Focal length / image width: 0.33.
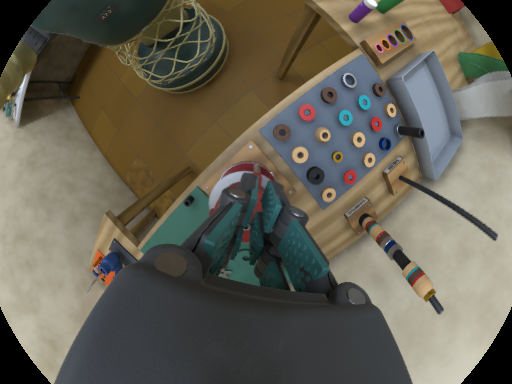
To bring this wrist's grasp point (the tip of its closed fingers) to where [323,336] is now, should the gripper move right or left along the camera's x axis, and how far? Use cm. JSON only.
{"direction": "right", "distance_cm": 1.7}

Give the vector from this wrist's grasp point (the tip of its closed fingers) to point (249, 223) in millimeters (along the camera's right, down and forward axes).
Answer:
(-4, 11, 19)

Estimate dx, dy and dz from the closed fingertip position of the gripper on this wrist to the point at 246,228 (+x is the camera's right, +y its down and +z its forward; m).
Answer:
(-0.007, 0.016, 0.021)

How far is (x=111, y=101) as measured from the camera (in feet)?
2.843

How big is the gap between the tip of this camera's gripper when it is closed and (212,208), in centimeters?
13.9

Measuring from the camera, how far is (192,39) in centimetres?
59.6

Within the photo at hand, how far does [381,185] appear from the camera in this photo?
337mm

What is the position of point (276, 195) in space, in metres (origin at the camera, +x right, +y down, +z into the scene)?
(0.013, 0.002, 0.107)

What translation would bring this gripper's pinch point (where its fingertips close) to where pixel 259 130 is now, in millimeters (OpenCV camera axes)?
(8, -129, 166)

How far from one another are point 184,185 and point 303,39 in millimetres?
1103

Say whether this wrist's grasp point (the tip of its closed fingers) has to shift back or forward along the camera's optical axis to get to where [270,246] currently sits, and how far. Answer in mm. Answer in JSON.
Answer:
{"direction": "back", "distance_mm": 24}

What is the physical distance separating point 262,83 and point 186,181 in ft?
2.712

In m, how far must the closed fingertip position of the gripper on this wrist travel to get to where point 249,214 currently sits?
0.033

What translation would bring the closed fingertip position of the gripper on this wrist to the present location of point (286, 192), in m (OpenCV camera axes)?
(0.061, -0.016, 0.195)

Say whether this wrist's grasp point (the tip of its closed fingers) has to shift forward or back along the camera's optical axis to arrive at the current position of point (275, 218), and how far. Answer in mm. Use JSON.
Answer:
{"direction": "back", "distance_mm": 32}

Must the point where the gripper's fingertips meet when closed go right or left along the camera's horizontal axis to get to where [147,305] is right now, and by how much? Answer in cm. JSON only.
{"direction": "left", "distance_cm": 1.8}

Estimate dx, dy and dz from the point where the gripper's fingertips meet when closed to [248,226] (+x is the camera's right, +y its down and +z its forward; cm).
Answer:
(-0.5, 1.4, 2.0)

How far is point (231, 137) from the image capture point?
3.334 ft

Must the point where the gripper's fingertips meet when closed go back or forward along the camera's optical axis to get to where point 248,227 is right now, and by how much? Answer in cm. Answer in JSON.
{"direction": "forward", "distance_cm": 2.2}
